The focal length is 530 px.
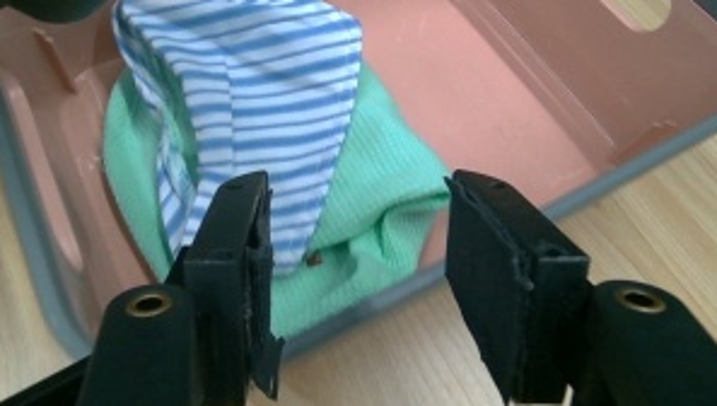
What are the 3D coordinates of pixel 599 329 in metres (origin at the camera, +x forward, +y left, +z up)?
(0.070, -0.031, -0.016)

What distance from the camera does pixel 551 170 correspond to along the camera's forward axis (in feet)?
0.892

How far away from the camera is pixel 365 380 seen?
0.214m

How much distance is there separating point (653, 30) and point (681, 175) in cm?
8.5

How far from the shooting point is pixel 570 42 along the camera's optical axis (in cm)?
28.3

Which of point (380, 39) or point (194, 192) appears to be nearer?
point (194, 192)

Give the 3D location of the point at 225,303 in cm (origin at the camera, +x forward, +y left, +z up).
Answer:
(7.2, 1.8, -1.4)

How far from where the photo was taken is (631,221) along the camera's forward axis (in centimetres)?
27.1

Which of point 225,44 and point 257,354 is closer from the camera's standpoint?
point 257,354

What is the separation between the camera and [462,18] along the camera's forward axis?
1.021 ft

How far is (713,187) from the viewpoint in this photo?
0.951 ft

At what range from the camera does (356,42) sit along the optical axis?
234mm

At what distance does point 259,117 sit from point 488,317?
0.162 m

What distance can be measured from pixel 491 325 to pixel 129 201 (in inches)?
6.99

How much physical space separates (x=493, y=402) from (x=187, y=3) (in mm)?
214

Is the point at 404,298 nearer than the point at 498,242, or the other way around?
the point at 498,242

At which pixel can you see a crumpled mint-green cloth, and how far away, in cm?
(372,209), 21.6 cm

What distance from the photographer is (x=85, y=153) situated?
0.760 ft
